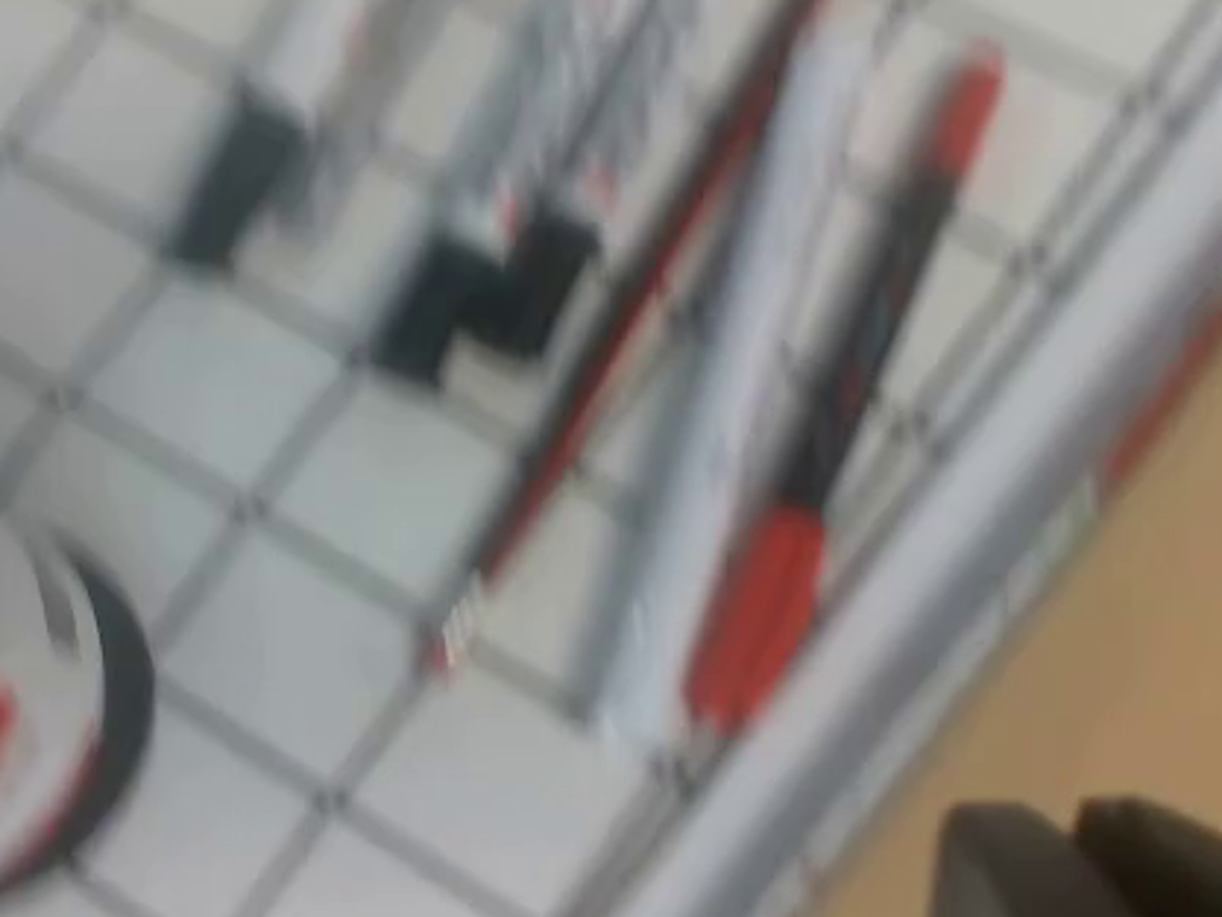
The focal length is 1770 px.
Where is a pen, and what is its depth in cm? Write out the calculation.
Location: (754, 631)
Edges: (712, 724), (1001, 71)
Span in the image = sqrt((1001 - 712)^2 + (724 - 71)^2) = 714 px
Actual span ≈ 13.4 cm
Depth = focal length * actual span / span in the image = 1770 * 13.4 / 714 = 33.2 cm
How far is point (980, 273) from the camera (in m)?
0.328
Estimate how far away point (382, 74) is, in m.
0.361
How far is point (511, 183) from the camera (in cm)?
34.6
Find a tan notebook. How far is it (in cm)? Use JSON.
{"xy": [1170, 675], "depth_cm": 29.1}
